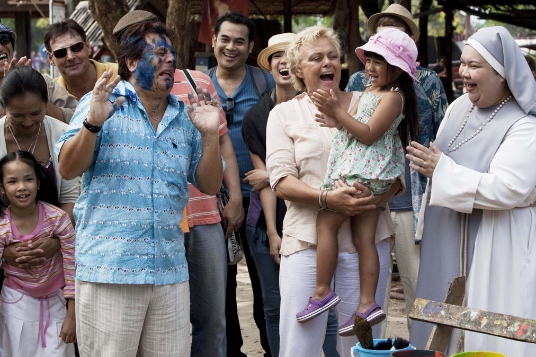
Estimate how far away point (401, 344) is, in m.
2.697
